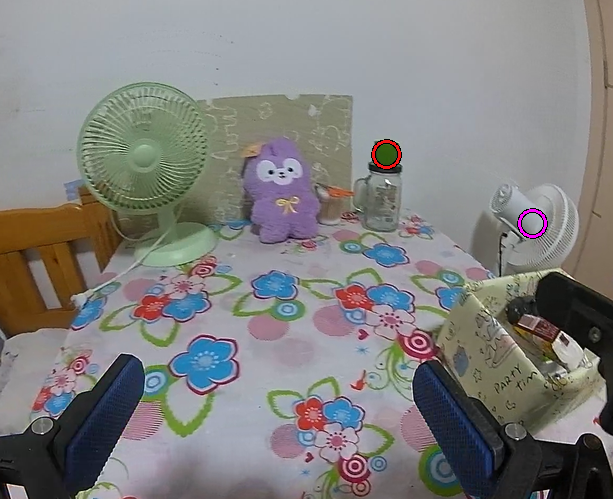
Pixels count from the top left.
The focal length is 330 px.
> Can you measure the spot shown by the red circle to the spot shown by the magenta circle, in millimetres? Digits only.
493
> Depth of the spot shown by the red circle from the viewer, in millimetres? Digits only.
627
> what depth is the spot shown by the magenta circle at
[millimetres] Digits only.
743
